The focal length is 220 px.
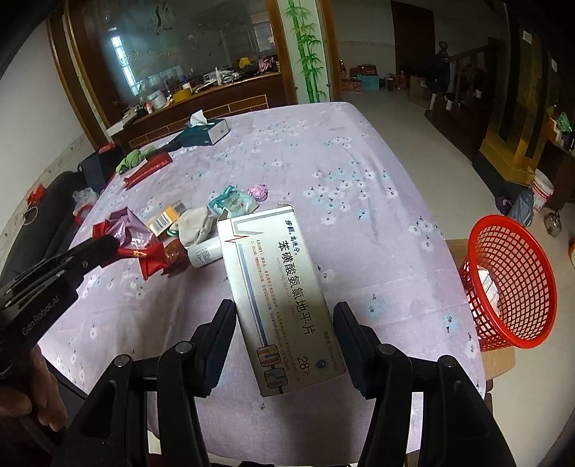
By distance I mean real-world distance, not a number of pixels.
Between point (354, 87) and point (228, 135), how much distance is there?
380.7 centimetres

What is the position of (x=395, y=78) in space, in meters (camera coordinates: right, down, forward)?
(2.129, -3.215, 2.841)

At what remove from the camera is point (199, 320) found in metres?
0.248

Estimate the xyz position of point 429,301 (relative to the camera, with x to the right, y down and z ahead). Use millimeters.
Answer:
(163, 60, 202)

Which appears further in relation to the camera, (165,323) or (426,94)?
(426,94)

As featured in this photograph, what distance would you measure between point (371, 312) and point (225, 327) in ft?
0.564

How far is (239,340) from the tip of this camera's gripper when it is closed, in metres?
0.126

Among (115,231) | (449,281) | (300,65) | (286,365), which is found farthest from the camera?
(300,65)

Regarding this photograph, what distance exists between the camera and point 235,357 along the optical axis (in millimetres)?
213

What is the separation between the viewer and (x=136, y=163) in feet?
2.044

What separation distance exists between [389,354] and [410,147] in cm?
226.7

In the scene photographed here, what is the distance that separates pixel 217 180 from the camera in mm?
433

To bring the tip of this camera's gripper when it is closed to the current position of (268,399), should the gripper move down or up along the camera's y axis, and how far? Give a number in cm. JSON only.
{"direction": "down", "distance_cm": 11.1}

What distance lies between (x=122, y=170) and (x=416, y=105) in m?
3.798

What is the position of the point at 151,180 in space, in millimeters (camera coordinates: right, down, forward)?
(-367, -186, 515)

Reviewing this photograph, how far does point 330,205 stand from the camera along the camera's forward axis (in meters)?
0.327

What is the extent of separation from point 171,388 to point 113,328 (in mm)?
321

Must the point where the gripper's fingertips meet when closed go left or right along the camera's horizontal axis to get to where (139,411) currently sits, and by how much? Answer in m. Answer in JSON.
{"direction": "left", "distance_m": 0.050}

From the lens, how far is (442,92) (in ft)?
5.988

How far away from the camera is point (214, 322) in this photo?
3.80 inches

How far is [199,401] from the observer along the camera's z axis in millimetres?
183

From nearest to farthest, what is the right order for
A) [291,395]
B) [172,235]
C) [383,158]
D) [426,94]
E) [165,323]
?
[291,395], [165,323], [172,235], [383,158], [426,94]

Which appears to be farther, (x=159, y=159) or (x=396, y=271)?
(x=159, y=159)

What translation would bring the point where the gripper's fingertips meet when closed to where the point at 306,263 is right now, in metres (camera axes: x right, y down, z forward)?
(0.012, -0.028, -0.001)

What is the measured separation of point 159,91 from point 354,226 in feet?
4.512

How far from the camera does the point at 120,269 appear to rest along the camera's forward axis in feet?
1.091

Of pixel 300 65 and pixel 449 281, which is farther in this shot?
pixel 300 65
